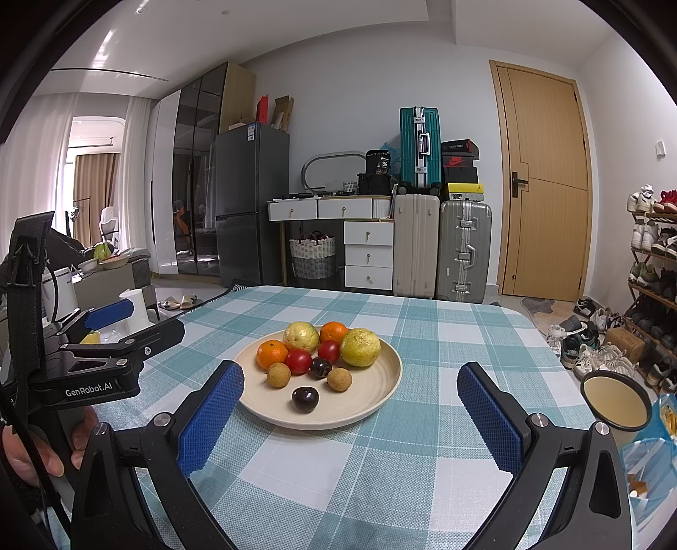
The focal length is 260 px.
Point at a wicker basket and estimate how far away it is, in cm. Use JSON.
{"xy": [313, 257], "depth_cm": 196.1}
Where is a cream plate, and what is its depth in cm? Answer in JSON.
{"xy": [375, 383], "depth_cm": 29.4}
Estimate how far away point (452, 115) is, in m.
1.758
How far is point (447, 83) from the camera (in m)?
1.665
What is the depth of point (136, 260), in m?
1.242
